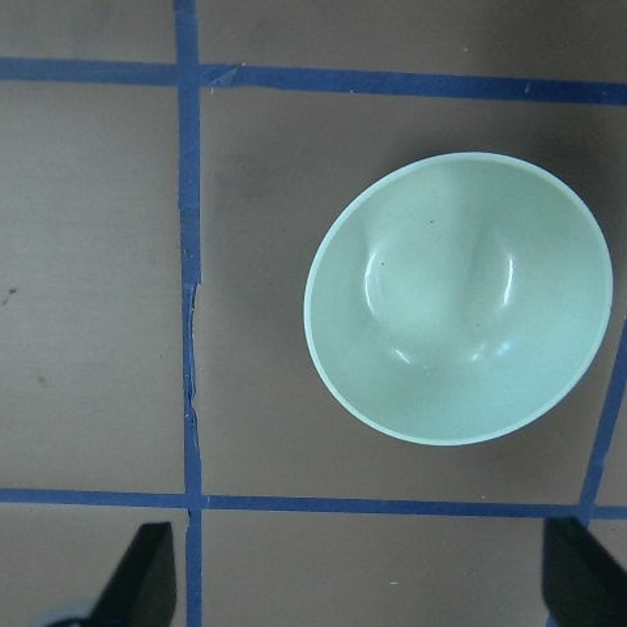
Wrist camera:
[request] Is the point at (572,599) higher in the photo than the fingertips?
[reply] no
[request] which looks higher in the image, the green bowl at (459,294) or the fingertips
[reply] the green bowl at (459,294)
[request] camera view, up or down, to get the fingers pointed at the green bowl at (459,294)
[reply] up
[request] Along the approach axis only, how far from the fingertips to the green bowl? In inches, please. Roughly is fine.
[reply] 6 in
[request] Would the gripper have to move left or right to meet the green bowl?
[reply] right
